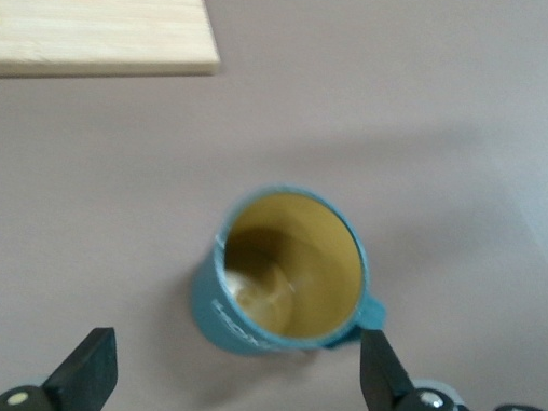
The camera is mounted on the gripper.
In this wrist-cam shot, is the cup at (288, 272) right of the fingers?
yes
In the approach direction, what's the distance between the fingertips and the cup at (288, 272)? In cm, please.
About 13.5 cm along the axis.
